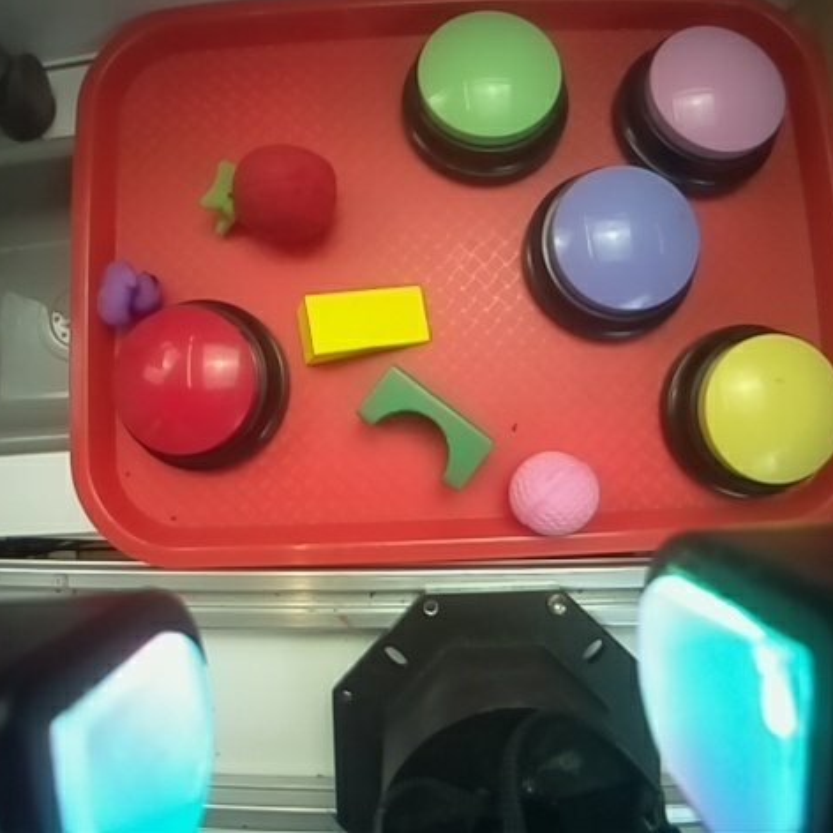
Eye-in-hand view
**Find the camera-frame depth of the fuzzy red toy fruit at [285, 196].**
~28.1 cm.

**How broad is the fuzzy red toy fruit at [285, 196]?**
~4.5 cm.

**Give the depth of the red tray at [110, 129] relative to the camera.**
~30.7 cm.

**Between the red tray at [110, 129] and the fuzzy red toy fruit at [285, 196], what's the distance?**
~12.0 cm.

